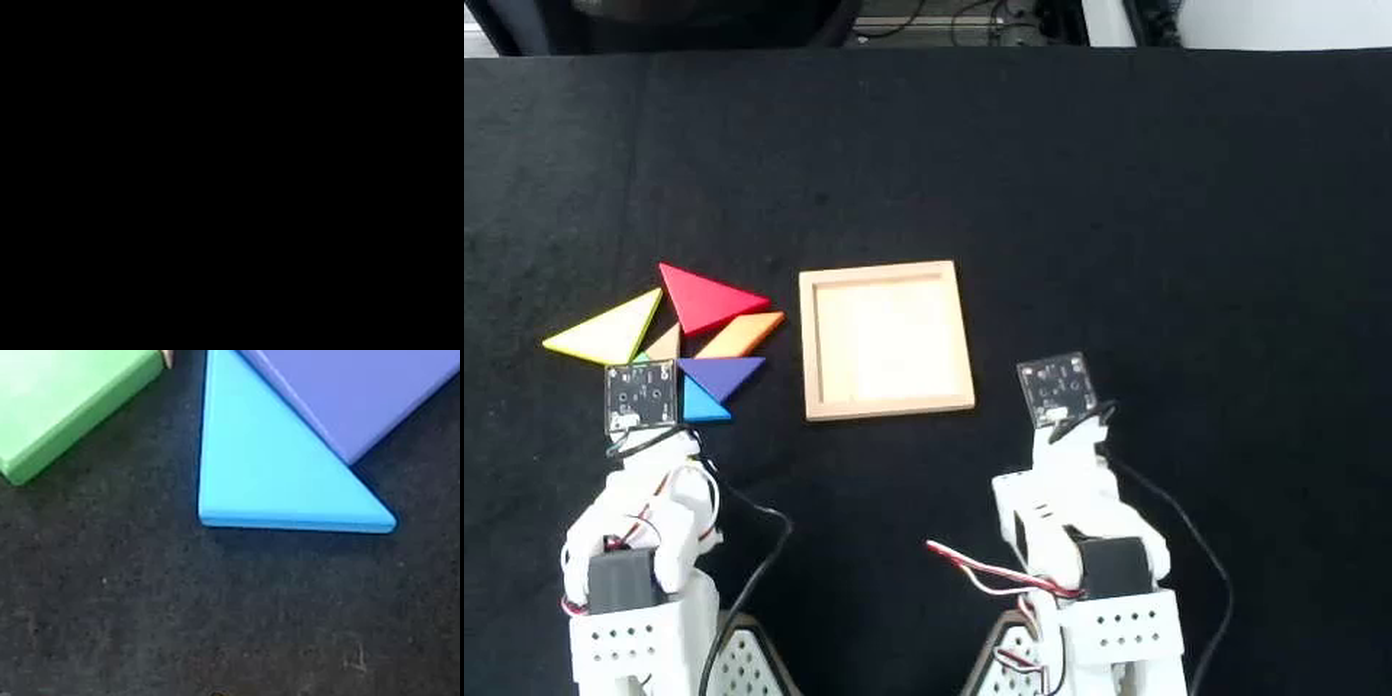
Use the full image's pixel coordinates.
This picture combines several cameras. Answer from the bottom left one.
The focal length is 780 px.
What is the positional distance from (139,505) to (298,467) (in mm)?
30

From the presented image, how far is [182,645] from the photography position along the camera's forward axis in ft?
0.449

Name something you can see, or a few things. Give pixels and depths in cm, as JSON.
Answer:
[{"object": "light blue triangle", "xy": [277, 462], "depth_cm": 14.2}]

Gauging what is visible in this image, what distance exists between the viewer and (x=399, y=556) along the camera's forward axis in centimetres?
14.0

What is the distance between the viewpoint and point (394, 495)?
0.467 ft

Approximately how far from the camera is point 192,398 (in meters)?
0.149

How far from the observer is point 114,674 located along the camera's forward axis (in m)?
0.136

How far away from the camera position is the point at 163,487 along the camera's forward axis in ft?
0.468

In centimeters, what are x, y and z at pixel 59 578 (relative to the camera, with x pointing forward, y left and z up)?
(14.0, 3.1, -1.0)

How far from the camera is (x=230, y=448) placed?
0.143m

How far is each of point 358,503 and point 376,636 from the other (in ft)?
0.079

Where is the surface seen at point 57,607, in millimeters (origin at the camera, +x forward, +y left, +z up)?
(139, 31, -15)

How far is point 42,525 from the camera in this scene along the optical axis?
14.2cm
